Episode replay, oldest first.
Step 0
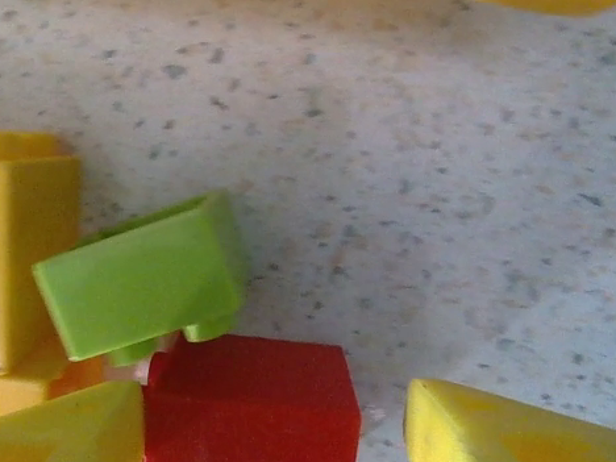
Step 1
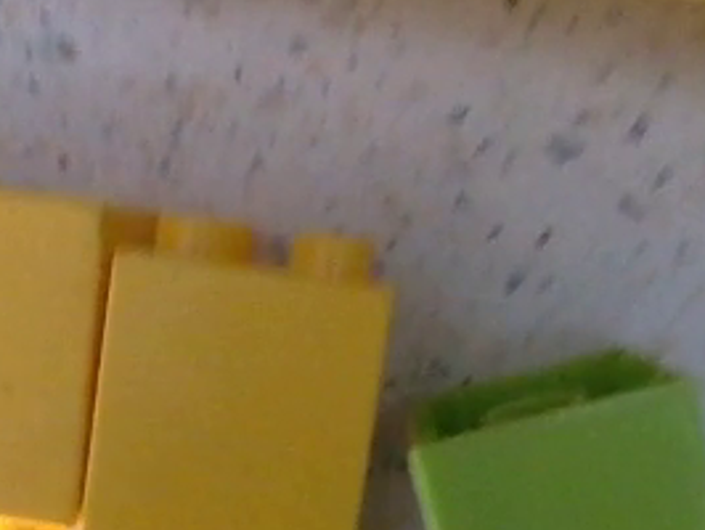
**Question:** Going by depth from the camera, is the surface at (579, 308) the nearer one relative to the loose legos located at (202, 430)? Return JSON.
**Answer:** {"estimate": false}

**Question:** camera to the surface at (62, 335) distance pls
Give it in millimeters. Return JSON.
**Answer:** {"estimate_mm": 115}

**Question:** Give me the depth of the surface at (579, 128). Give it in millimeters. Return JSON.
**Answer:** {"estimate_mm": 145}

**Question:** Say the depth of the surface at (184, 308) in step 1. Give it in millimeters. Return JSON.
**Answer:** {"estimate_mm": 115}

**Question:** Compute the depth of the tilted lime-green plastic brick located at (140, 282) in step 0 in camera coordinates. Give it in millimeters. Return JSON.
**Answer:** {"estimate_mm": 86}

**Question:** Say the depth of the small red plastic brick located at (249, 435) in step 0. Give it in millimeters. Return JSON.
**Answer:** {"estimate_mm": 93}

